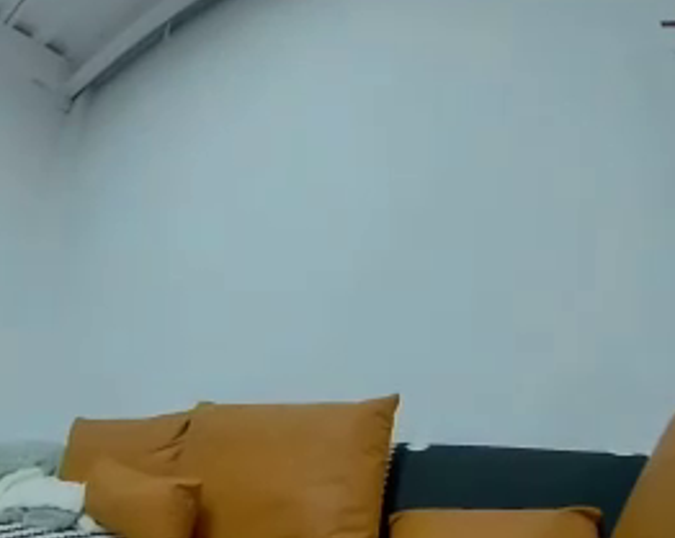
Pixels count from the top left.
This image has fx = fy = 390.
Input: Find the depth of the spot at column 130, row 444.
Output: It's about 0.838 metres away.
Input: What is the distance between the spot at column 130, row 444 and the spot at column 336, row 104, measured point to point?
Output: Roughly 1.168 metres in a straight line.
Input: How much depth separates the spot at column 161, row 426 from the spot at column 336, row 104?
Output: That's about 0.392 metres.
Input: The spot at column 52, row 353 — depth?
Output: The camera is 1.499 metres from the spot at column 52, row 353.
Input: Check which of the spot at column 387, row 135 and the spot at column 583, row 212 is farther from the camera.
Output: The spot at column 387, row 135.
